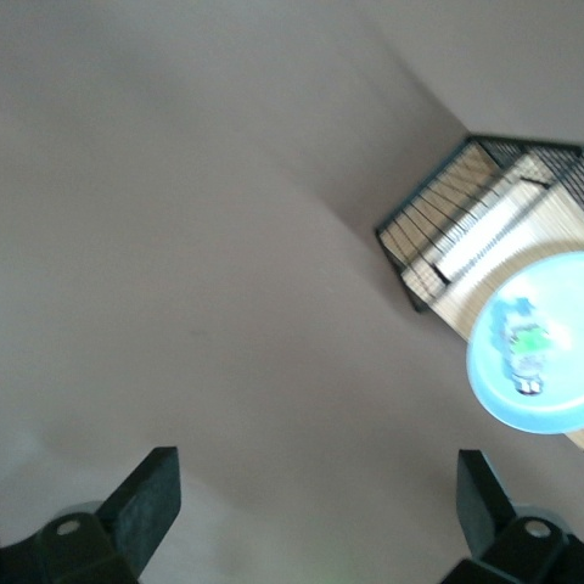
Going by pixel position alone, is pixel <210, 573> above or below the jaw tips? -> below
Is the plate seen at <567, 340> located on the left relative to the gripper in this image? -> no
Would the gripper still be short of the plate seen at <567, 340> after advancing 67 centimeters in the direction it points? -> no
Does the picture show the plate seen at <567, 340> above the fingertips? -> yes
